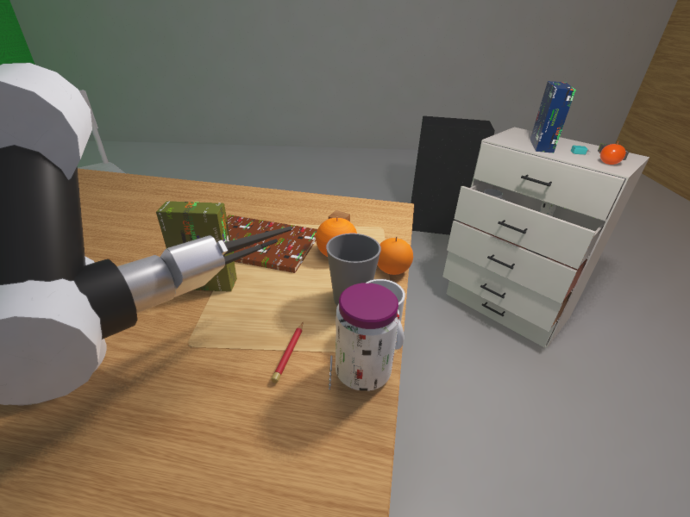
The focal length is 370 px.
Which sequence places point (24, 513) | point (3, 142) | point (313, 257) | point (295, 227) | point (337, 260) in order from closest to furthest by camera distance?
point (3, 142)
point (24, 513)
point (337, 260)
point (313, 257)
point (295, 227)

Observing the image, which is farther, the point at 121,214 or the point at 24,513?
the point at 121,214

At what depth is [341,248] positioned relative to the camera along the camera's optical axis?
0.634 meters

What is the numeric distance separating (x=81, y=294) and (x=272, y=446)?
0.262m

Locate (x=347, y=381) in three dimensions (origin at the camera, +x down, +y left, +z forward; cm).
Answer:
(16.2, -0.3, 49.5)

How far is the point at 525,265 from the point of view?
148.7cm

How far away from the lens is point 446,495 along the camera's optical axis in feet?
3.850

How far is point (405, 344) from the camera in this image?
1693mm

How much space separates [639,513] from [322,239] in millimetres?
1322

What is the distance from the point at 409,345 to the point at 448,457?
0.505 m

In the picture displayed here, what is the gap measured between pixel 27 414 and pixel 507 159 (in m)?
1.566

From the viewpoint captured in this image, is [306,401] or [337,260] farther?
[337,260]

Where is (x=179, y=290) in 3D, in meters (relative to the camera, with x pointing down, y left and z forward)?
(0.038, 0.196, 0.445)

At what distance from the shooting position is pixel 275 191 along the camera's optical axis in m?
1.018

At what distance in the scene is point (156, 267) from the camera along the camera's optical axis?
0.407 meters

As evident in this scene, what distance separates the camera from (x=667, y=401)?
4.862ft

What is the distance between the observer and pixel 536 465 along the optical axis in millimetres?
1259
